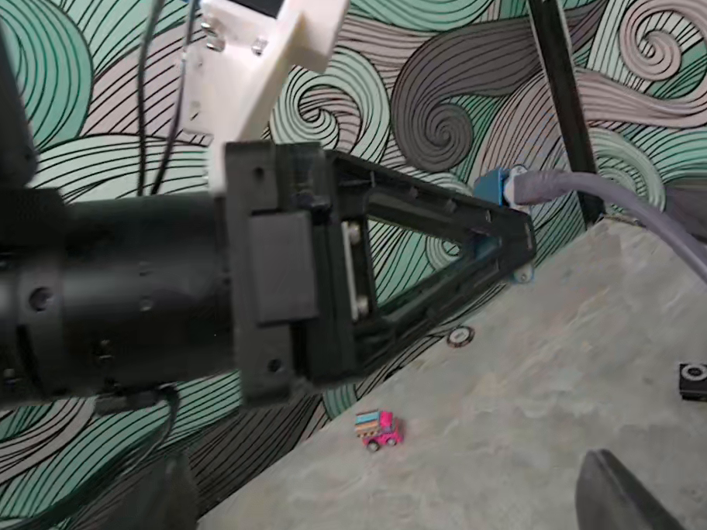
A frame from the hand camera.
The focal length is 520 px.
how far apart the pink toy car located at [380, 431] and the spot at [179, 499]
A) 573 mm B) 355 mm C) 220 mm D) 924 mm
A
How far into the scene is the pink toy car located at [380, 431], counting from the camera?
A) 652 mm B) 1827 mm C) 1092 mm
A
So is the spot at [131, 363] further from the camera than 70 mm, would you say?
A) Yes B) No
A
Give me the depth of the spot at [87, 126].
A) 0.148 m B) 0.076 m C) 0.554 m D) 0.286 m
C
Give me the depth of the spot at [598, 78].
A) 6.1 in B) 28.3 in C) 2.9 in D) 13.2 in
B
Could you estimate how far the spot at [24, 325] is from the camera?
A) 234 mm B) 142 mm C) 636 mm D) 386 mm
B
